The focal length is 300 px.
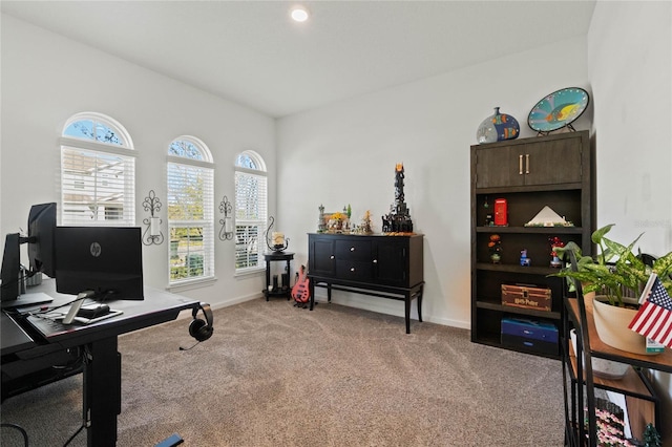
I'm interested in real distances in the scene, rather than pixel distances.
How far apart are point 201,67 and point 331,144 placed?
1.91m

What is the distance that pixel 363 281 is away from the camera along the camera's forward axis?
3.63 metres

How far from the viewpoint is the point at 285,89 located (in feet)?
13.2

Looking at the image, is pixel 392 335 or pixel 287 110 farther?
pixel 287 110

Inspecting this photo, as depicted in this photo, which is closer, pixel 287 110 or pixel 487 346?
pixel 487 346

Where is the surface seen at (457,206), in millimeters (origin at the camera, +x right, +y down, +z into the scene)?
(1405, -201, 3467)

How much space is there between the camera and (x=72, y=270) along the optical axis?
1.54 m

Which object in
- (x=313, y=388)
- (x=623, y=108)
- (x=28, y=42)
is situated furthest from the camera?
(x=28, y=42)

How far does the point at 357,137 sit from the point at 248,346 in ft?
9.77

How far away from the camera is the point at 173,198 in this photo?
3748 millimetres

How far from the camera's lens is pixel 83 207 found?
9.96 feet

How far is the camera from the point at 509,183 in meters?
2.87

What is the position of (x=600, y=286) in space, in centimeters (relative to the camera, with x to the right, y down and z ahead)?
(83, 20, 94)

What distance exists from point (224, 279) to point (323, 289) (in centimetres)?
147

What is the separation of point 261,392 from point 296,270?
276 cm

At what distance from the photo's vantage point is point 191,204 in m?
3.94

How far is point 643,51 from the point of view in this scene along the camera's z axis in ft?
4.67

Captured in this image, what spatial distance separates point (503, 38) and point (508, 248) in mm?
2086

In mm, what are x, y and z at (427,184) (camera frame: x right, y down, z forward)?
(1123, -481, 3656)

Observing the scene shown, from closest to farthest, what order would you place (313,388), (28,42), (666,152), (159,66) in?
(666,152)
(313,388)
(28,42)
(159,66)

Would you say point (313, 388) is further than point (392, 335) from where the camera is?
No

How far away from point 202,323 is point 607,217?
289cm

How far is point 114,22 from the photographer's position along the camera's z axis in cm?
267
